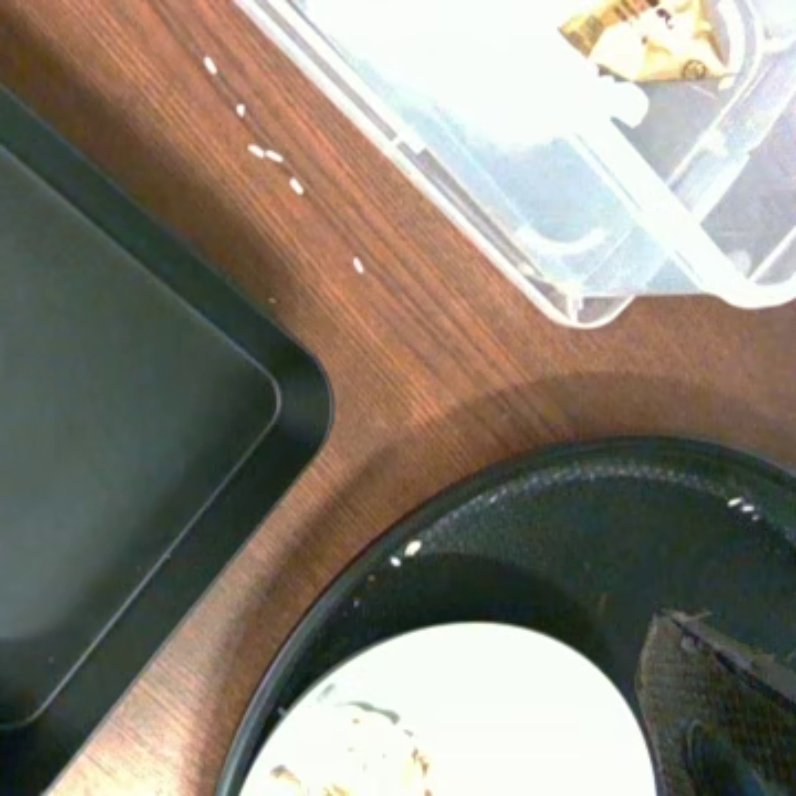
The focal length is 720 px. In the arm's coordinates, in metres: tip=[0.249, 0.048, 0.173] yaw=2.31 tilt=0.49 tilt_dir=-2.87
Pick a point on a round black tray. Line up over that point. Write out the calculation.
Round black tray: at (602, 531)
Going straight down, the gripper lands at: (182, 477)
Error right in the picture ≈ 0.183 m
Error up in the picture ≈ -0.028 m
Picture right, in the arm's axes = (cos(yaw), sin(yaw)) = (cos(2.31), sin(2.31)) = (-0.674, 0.739)
Picture up, in the arm's axes = (-sin(yaw), cos(yaw)) = (-0.739, -0.674)
Move = error right · picture right + error up · picture up = 0.183 · (-0.674, 0.739) + (-0.028) · (-0.739, -0.674) = (-0.103, 0.154) m
New position = tip + move = (0.249, 0.048) + (-0.103, 0.154) = (0.146, 0.202) m
Distance to move = √((-0.103)² + 0.154²) = 0.185 m
Lined up already (within 0.02 m)? 0.185 ≥ 0.02, so no
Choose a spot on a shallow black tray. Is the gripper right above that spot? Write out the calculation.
Shallow black tray: at (14, 476)
Going straight down, the gripper lands at: (182, 477)
Error right in the picture ≈ -0.060 m
Error up in the picture ≈ 0.001 m
Picture right, in the arm's axes = (cos(yaw), sin(yaw)) = (cos(2.31), sin(2.31)) = (-0.674, 0.739)
Picture up, in the arm's axes = (-sin(yaw), cos(yaw)) = (-0.739, -0.674)
Move = error right · picture right + error up · picture up = -0.060 · (-0.674, 0.739) + 0.001 · (-0.739, -0.674) = (0.040, -0.045) m
New position = tip + move = (0.249, 0.048) + (0.040, -0.045) = (0.289, 0.003) m
Distance to move = √(0.040² + (-0.045)²) = 0.060 m
Lined up (within 0.02 m)? 0.060 ≥ 0.02, so no
